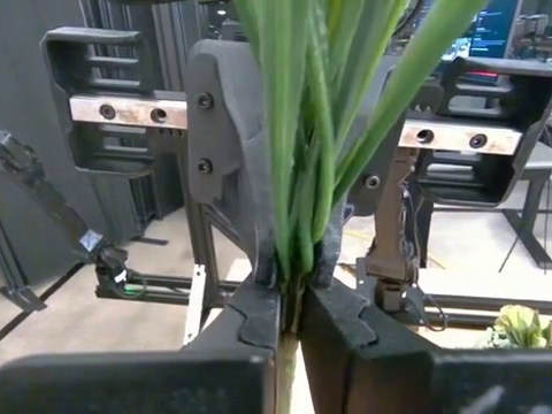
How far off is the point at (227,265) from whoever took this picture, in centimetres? 91.3cm.
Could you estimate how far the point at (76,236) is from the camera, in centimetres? 71.8cm.
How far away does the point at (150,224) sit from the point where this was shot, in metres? 3.029m.
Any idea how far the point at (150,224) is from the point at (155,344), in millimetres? 1425mm.
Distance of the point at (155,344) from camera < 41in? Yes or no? No.
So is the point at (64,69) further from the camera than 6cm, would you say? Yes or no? Yes.
